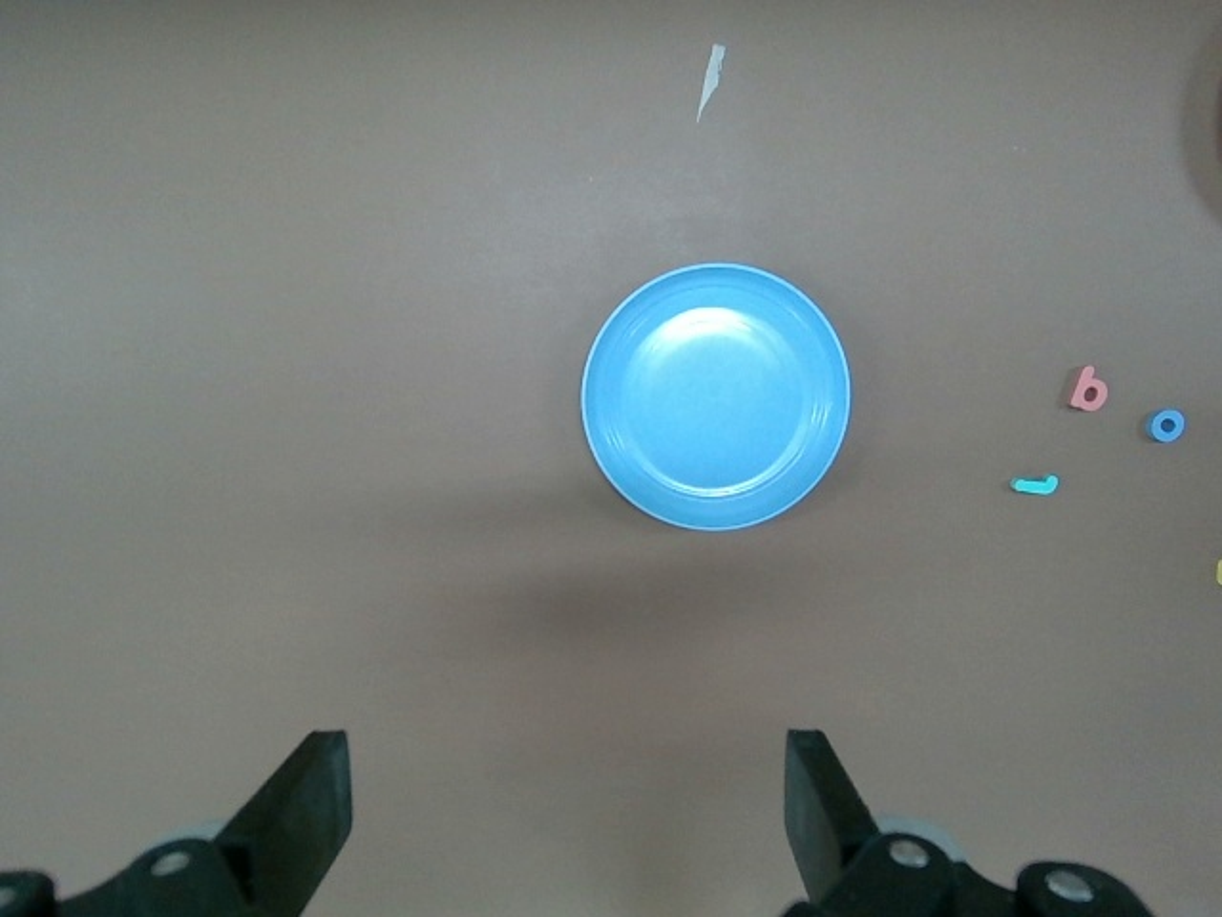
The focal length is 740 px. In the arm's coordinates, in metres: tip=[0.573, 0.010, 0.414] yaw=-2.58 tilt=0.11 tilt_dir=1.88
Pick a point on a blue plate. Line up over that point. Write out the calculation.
Blue plate: at (715, 386)
Spot straight below the gripper: (618, 443)
Gap right in the image ≈ 0.073 m
Gap up in the image ≈ 0.041 m
Image right, in the arm's axes = (cos(yaw), sin(yaw)) = (cos(-2.58), sin(-2.58)) = (-0.846, -0.533)
Image up, in the arm's axes = (-sin(yaw), cos(yaw)) = (0.533, -0.846)
Move = gap right * image right + gap up * image up = 0.073 * (-0.846, -0.533) + 0.041 * (0.533, -0.846) = (-0.040, -0.074) m
New position = tip + move = (0.573, 0.010) + (-0.040, -0.074) = (0.533, -0.064) m
Distance to move = sqrt((-0.040)^2 + (-0.074)^2) = 0.084 m
Lined up to begin with (within 0.02 m)? 0.084 >= 0.02, so no
